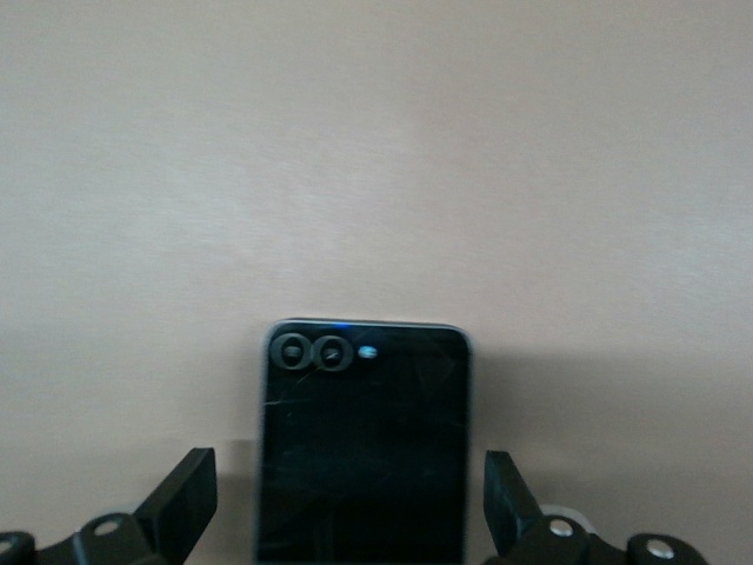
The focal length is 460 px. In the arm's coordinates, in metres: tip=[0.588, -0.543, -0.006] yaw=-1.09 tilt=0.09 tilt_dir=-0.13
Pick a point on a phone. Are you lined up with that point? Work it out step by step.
Phone: at (365, 441)
Where the gripper would land: (351, 460)
Gap right in the image ~ 0.006 m
Gap up in the image ~ 0.011 m
Image right, in the arm's axes = (cos(yaw), sin(yaw)) = (cos(-1.09), sin(-1.09)) = (0.462, -0.887)
Image up, in the arm's axes = (-sin(yaw), cos(yaw)) = (0.887, 0.462)
Move = gap right * image right + gap up * image up = 0.006 * (0.462, -0.887) + 0.011 * (0.887, 0.462) = (0.013, 0.000) m
Goal = tip + move = (0.588, -0.543) + (0.013, 0.000) = (0.601, -0.543) m
Distance to move = sqrt(0.013**2 + 0.000**2) = 0.013 m
Lined up (within 0.02 m)? 0.013 < 0.02, so yes
